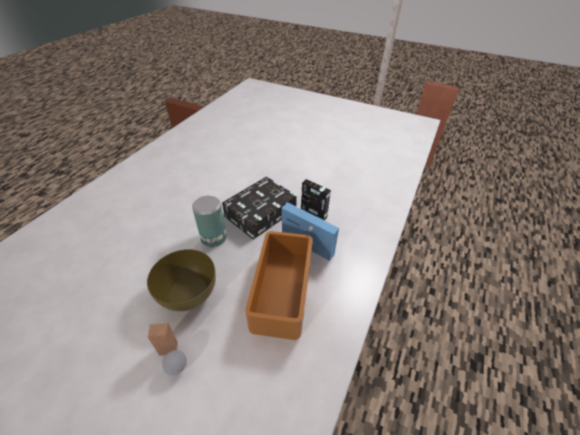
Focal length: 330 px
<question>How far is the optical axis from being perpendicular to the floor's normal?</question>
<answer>~45°</answer>
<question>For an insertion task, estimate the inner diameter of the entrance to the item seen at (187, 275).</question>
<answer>~5 in</answer>
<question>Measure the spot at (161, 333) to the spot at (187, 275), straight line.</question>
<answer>~8 in</answer>
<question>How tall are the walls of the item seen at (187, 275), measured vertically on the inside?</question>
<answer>~3 in</answer>
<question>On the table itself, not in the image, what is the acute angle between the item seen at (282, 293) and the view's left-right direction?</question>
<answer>~82°</answer>
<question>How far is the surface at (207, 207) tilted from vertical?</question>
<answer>~89°</answer>
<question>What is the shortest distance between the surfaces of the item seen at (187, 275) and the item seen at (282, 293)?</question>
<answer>~3 in</answer>
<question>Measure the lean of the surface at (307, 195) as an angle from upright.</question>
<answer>~0°</answer>
